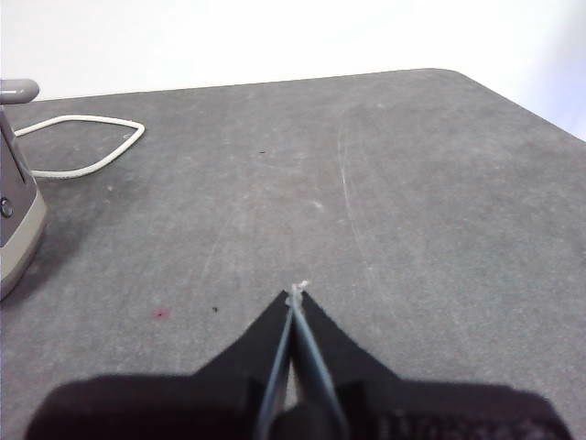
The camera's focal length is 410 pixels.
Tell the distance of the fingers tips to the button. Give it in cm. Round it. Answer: 25 cm
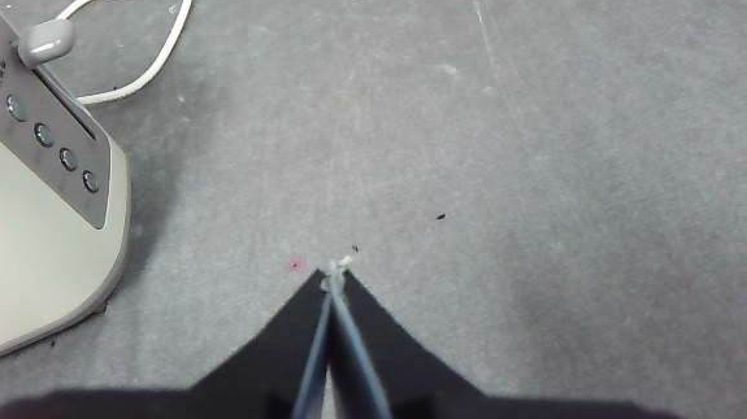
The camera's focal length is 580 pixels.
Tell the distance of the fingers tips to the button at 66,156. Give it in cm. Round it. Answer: 25 cm
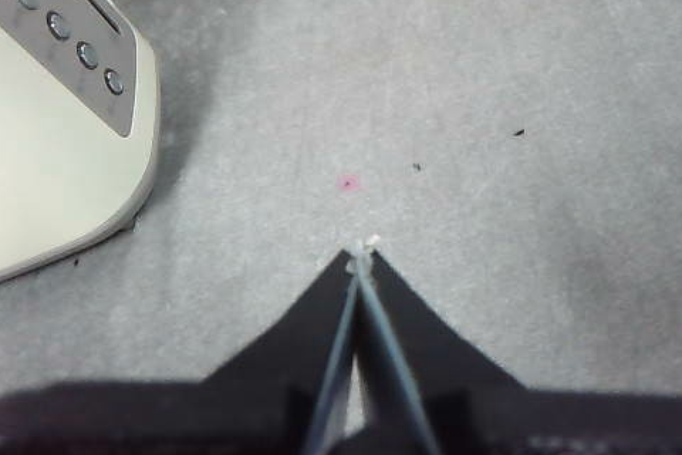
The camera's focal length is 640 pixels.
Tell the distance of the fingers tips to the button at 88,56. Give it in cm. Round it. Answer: 23 cm
